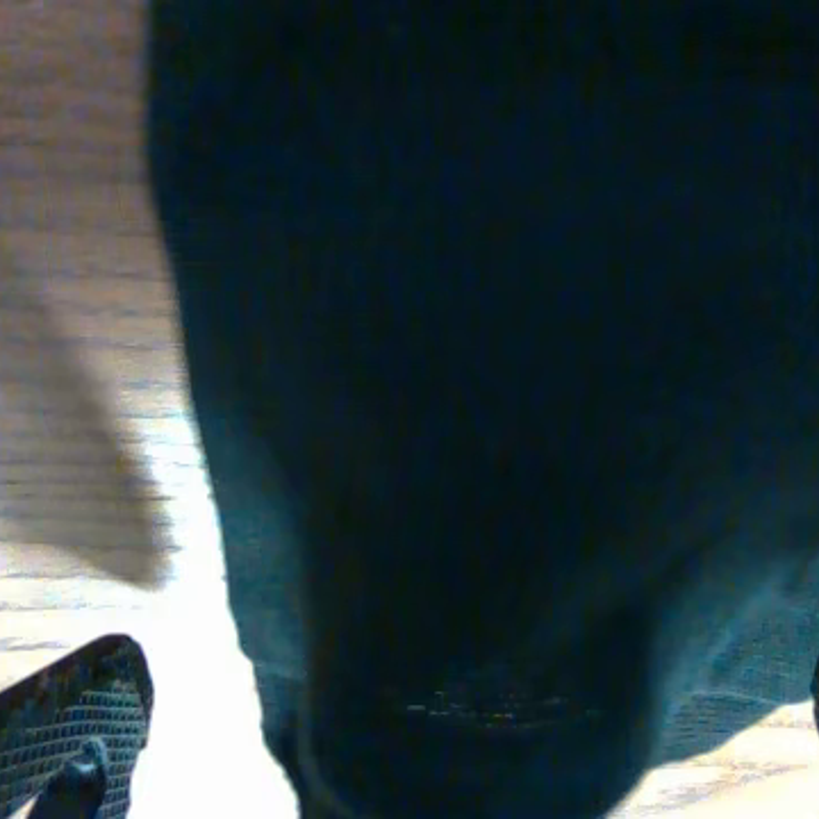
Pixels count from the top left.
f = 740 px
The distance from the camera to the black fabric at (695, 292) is 10 cm.
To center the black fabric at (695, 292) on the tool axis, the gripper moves 3 cm to the right and 4 cm up.
